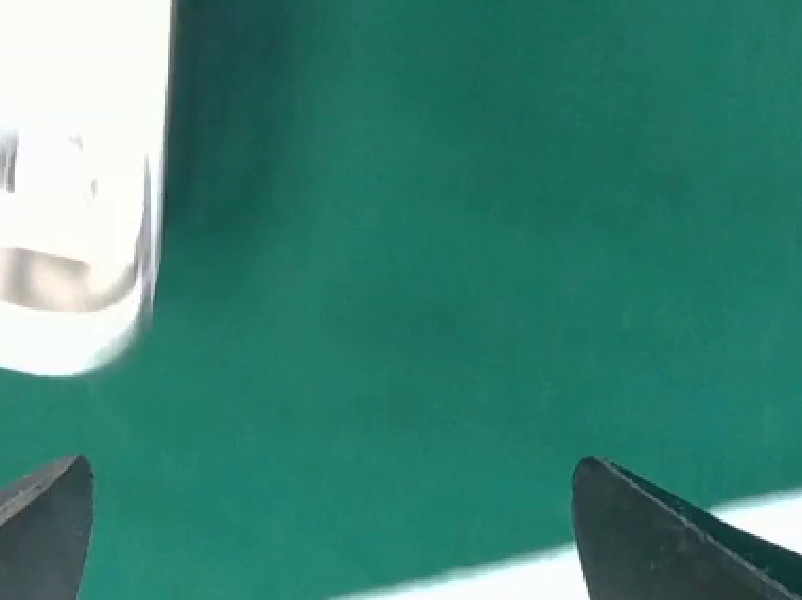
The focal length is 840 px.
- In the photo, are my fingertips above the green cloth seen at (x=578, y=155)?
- No
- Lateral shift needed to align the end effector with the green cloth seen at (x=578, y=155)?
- Right: 59 mm
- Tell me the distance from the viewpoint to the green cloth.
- 200 mm
